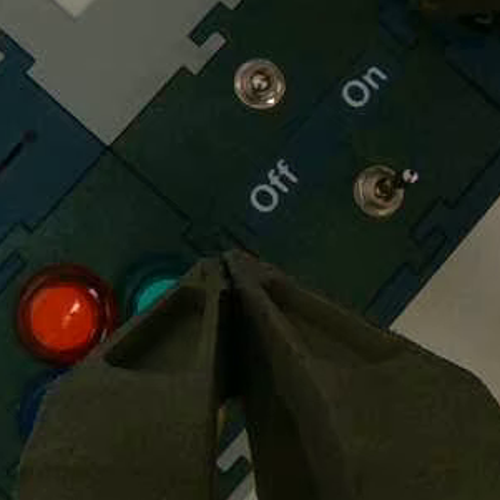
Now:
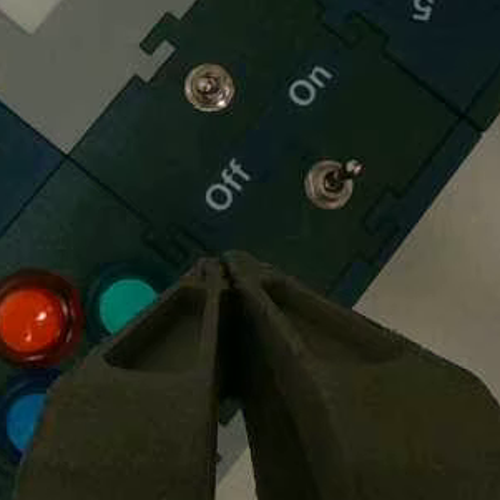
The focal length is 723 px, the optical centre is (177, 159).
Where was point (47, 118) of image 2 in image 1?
[88, 107]
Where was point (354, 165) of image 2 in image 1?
[410, 173]
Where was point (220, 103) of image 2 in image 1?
[270, 101]
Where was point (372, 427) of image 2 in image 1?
on the gripper
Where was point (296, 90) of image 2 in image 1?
[349, 90]
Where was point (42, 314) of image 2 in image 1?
[75, 311]
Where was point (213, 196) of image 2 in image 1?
[258, 197]
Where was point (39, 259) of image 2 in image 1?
[74, 254]
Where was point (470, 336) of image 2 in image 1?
out of view
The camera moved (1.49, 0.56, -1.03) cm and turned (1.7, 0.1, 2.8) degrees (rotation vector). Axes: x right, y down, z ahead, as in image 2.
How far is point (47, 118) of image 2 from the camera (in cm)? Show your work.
Same point in image 1: (88, 107)
Lens distortion: small
With the camera's turn undone = (88, 107) rotated by (-1.7, -0.1, -2.8) degrees = (85, 133)
Disparity in x = 85 - 47 = 38 px
Pixels from centre = 85 - 177 = -92 px
Depth = (focal length * move right - pixels from centre * move ahead) / disparity = (723 * 1.49 - (-92) * (-1.03)) / 38 = (1077.27 - 94.76) / 38 = 982.51 / 38 = 25.9 cm
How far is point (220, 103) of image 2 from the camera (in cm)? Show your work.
Same point in image 1: (270, 101)
Lens distortion: small
With the camera's turn undone = (270, 101) rotated by (-1.7, -0.1, -2.8) degrees = (266, 118)
Disparity in x = 266 - 220 = 46 px
Pixels from centre = 266 - 177 = 89 px
Depth = (focal length * move right - pixels from centre * move ahead) / disparity = (723 * 1.49 - 89 * (-1.03)) / 46 = (1077.27 - (-91.67)) / 46 = 1168.94 / 46 = 25.4 cm
